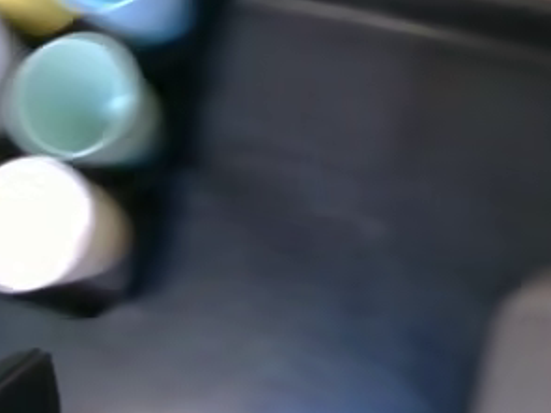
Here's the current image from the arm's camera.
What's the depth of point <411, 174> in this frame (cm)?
40.7 cm

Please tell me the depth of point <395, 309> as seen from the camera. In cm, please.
39.7 cm

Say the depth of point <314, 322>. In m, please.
0.407 m

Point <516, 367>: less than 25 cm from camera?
no

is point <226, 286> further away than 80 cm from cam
no

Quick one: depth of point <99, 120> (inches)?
15.6 in

